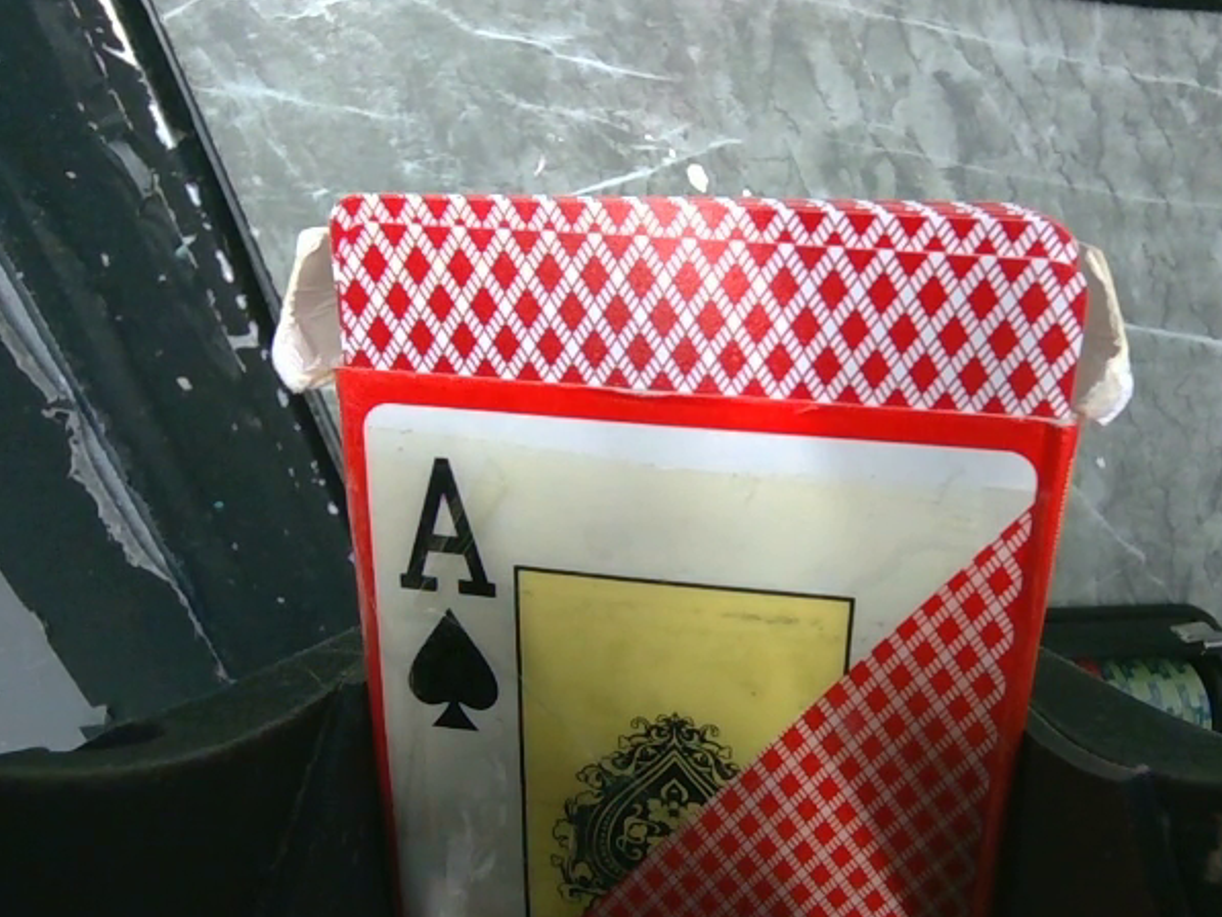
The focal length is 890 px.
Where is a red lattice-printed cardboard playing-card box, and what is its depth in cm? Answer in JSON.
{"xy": [713, 408], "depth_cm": 7.5}
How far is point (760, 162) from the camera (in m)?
0.267
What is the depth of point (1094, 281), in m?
0.071
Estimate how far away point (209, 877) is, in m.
0.063
